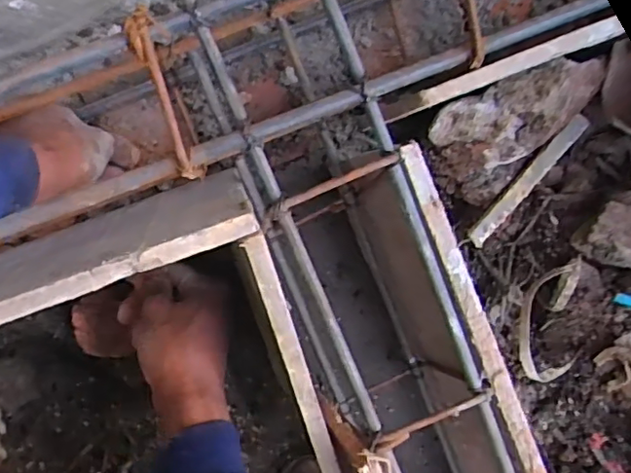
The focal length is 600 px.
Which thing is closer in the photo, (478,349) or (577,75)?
(478,349)

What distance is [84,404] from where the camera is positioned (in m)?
0.533

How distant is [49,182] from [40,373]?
231mm

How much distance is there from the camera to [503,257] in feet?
1.824

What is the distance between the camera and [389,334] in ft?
1.697

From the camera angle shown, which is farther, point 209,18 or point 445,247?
point 445,247

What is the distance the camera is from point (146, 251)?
0.355m

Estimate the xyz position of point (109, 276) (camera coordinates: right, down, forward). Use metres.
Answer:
(-0.120, 0.024, 0.352)

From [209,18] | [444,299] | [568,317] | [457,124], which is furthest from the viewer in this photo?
[568,317]

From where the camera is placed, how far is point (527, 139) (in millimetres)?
476

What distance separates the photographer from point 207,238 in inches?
14.09

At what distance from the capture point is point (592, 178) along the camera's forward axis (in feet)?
1.804

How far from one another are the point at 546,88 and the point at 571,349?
236 mm

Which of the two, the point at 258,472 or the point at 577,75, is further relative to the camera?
the point at 258,472

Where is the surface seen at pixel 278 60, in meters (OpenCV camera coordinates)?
(-0.031, -0.147, 0.505)

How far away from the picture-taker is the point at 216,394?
40.2 centimetres

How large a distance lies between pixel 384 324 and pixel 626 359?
20.4cm

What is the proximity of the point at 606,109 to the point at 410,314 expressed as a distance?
245 millimetres

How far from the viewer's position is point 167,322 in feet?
1.375

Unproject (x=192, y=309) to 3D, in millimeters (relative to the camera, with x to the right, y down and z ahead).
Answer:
(-90, 53, 441)

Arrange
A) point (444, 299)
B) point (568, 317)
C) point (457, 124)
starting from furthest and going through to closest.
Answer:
point (568, 317) → point (457, 124) → point (444, 299)

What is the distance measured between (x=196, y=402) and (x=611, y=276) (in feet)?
1.157

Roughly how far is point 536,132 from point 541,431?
0.298 metres
